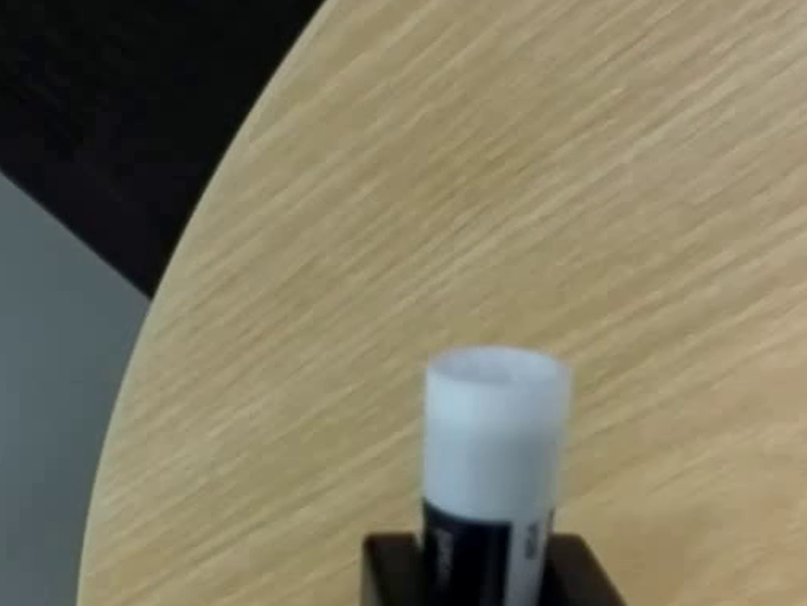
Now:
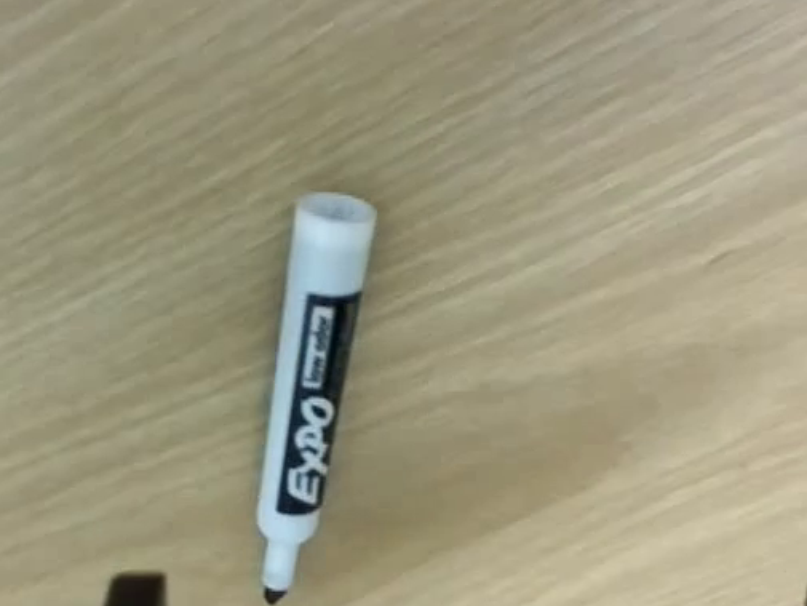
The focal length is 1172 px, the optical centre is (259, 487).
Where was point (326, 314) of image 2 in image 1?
moved
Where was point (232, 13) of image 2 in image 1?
out of view
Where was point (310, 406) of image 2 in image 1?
moved
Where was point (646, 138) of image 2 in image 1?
out of view
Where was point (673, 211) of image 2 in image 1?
out of view
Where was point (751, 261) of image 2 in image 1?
out of view
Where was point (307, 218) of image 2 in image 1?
moved
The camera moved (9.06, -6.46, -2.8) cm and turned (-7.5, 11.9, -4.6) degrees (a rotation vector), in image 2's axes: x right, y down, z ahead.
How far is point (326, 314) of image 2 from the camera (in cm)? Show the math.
Match in image 1: it moved, so can't triangulate
Depth by eye ≈ 27.2 cm
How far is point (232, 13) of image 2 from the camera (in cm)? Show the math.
Match in image 1: out of view, so can't triangulate
Depth by eye ≈ 25.3 cm
